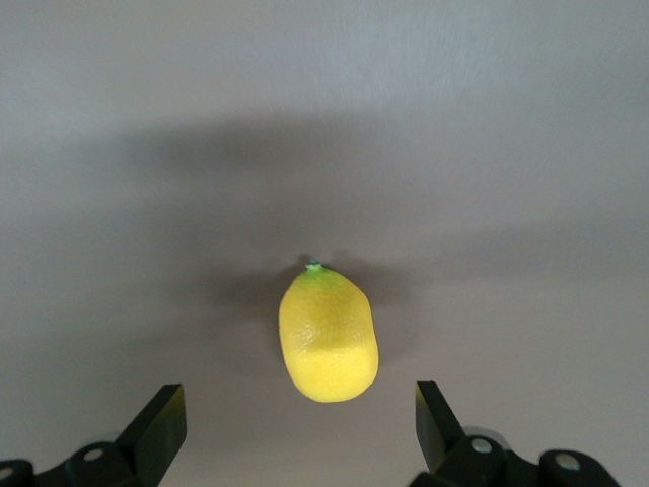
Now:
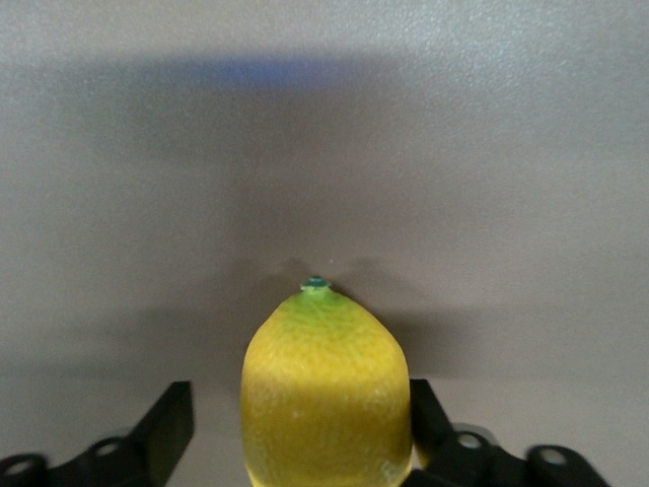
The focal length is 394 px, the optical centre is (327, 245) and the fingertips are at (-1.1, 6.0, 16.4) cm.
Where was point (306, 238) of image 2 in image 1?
[305, 241]
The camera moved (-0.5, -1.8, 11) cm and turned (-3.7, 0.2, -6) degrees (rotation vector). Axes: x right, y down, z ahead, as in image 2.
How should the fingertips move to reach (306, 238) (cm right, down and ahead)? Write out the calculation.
In image 1: (305, 241)
Lens distortion: small
Without the rotation = (305, 241) rotated by (3.7, -0.2, 6) degrees = (305, 213)
Parallax in y = 213 - 238 = -25 px
Pixels from centre = 213 - 245 = -32 px
Depth = (focal length · move down - pixels from centre · move ahead) / parallax = (394 · (-1.8) - (-32) · 11) / (-25) = (-709.2 - (-352)) / (-25) = -357.2 / (-25) = 14.3 cm
Right of the camera = (x - centre x) · depth / focal length = (306 - 327) · 14.3 / 394 = -0.8 cm
Down from the camera = (y - centre y) · depth / focal length = (238 - 245) · 14.3 / 394 = -0.3 cm
Offset = (right, down, depth) - fingertips = (-0.8, -0.3, 14.3) - (-1.1, 6.0, 16.4) = (0.3, -6.3, -2.1) cm
Between the fingers? no
